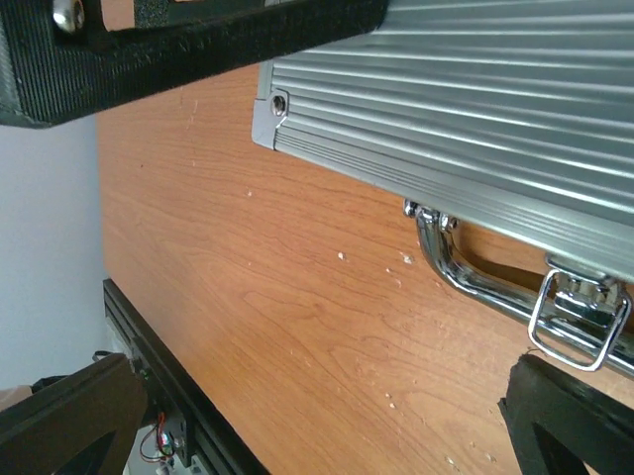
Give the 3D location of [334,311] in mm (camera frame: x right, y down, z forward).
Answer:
(9, 40, 210)

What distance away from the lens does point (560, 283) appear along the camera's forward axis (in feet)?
0.37

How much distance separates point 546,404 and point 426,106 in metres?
0.07

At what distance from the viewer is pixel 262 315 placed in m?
0.27

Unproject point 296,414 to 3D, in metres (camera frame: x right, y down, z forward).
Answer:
(-0.014, 0.115, 0.250)

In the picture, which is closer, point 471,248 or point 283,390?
point 471,248

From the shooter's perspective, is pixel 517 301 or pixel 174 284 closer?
pixel 517 301

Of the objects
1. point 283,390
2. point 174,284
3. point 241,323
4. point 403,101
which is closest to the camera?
point 403,101

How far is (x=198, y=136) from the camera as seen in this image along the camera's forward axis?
1.033 feet

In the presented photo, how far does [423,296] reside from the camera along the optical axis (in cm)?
16.5

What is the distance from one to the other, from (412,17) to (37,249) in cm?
72.3

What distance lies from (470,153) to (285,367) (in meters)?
0.21

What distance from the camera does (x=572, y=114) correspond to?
2.51 inches

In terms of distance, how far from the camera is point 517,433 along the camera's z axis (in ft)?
0.28

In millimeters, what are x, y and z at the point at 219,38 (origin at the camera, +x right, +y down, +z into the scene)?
(-20, -40, 78)

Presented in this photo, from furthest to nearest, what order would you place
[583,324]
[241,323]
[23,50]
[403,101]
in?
[241,323], [583,324], [403,101], [23,50]

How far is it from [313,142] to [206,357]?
0.978 ft

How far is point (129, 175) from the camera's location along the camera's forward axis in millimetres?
484

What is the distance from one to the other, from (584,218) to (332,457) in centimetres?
21.2

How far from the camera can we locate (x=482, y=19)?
0.07 m

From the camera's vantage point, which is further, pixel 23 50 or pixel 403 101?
pixel 403 101

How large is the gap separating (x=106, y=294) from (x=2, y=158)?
0.865 feet

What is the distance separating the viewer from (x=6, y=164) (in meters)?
0.57
